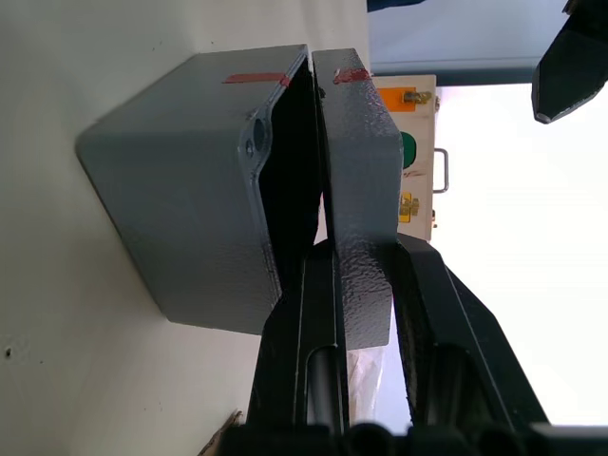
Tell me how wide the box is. 7.1 cm
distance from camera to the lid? 8.3 cm
